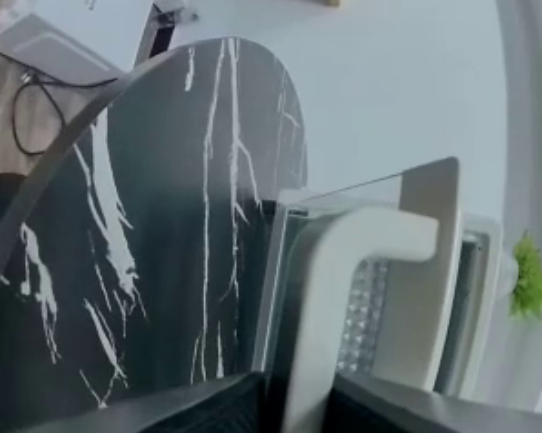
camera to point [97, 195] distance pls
105 millimetres
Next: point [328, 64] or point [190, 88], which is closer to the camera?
point [190, 88]
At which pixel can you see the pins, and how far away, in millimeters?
not in the image
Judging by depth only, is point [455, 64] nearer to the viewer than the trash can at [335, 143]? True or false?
can't see any trash can
